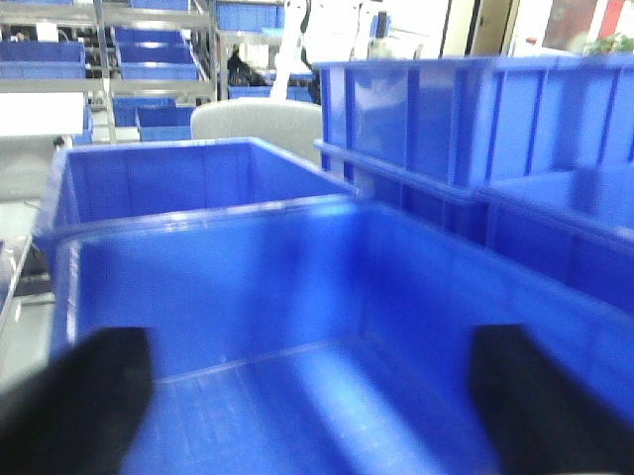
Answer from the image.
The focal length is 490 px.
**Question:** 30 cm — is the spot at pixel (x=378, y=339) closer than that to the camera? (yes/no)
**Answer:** no

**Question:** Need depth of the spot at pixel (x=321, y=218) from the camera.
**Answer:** roughly 51 cm

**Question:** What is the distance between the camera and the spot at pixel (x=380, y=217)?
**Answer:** roughly 51 cm

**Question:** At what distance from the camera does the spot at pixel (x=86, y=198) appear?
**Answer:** roughly 82 cm

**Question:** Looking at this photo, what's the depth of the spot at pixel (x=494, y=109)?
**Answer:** roughly 57 cm

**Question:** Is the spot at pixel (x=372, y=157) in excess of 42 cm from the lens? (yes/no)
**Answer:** yes

